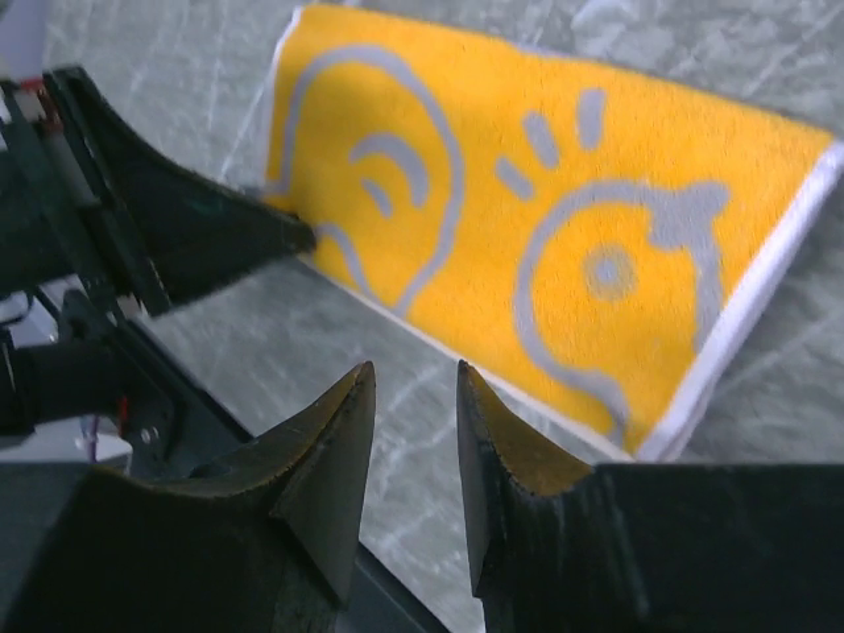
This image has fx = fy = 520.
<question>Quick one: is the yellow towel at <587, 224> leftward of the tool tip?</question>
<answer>no</answer>
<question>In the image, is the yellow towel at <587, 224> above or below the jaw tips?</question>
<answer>The yellow towel at <587, 224> appears above the jaw tips in the image.</answer>
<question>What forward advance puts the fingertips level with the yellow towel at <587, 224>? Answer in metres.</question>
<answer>Roughly 0.07 m ahead of the tips.</answer>
